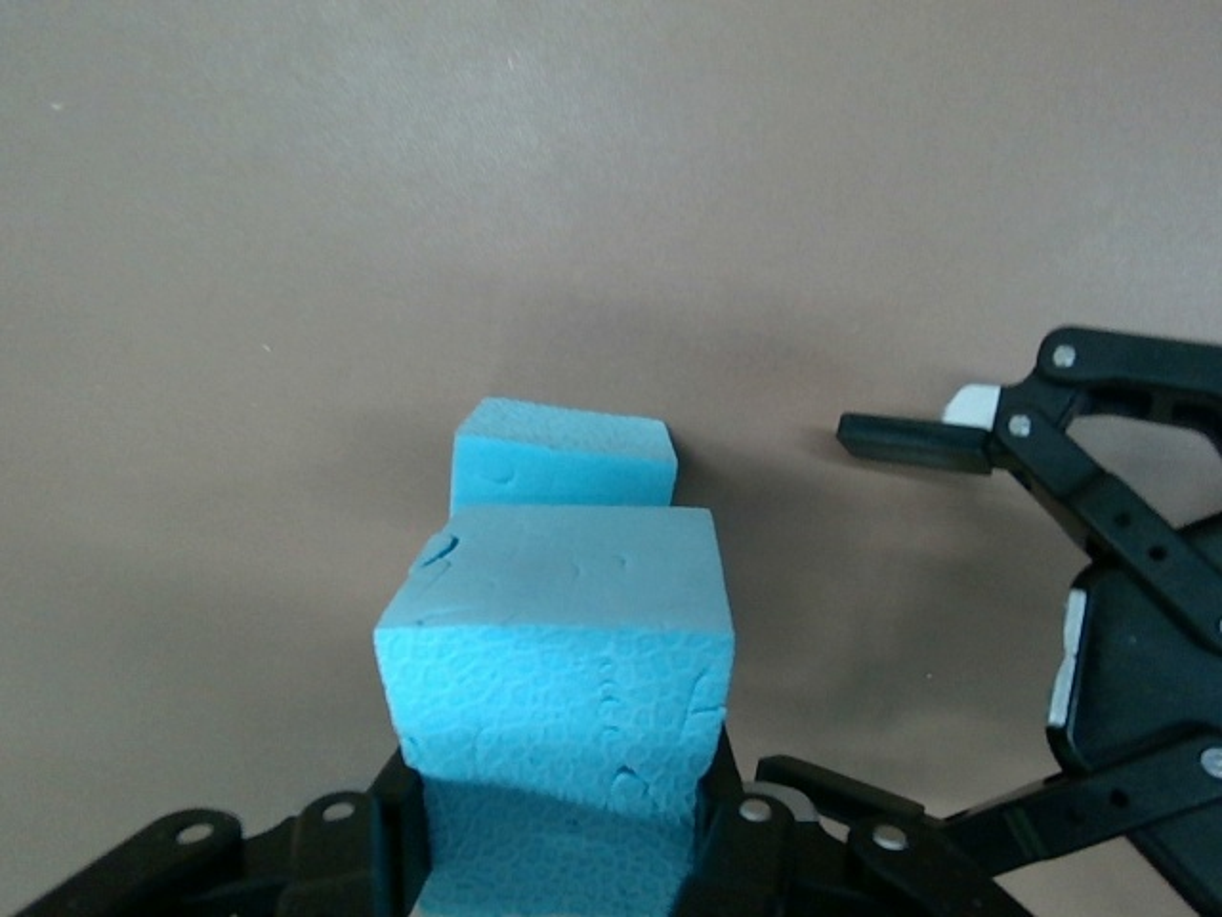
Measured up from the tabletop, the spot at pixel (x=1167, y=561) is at 10.9 cm.
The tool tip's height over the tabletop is 9.9 cm.
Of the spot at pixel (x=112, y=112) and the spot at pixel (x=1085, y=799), the spot at pixel (x=112, y=112) is lower.
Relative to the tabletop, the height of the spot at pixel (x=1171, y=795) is 12.5 cm.
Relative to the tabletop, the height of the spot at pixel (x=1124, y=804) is 12.1 cm.
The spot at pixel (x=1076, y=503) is 9.5 cm above the tabletop.
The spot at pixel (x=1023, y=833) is 11.7 cm above the tabletop.
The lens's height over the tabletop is 24.3 cm.
